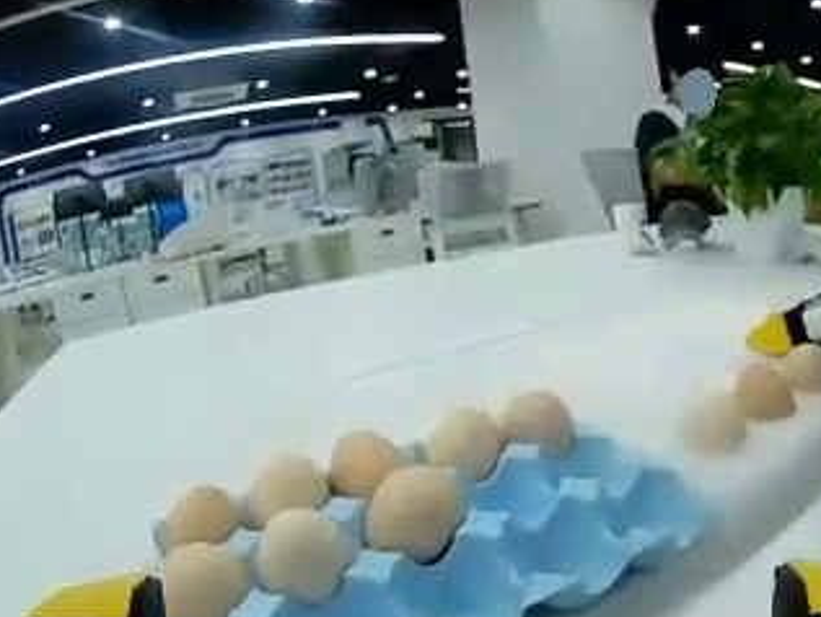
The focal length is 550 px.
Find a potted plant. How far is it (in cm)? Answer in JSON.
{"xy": [773, 146], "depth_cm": 72.7}
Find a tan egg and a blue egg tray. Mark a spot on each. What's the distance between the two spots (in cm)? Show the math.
Tan egg: at (415, 514), depth ~ 20.9 cm
Blue egg tray: at (552, 527), depth ~ 21.8 cm
Offset across the image ~ 5.8 cm
Depth offset = 21.8 - 20.9 = 0.9 cm
Straight-line distance = sqrt(offset across the image**2 + depth offset**2) = sqrt(5.8**2 + 0.9**2) = 5.9 cm
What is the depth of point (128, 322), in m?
2.327
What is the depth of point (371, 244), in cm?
286.1
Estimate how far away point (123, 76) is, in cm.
460.2
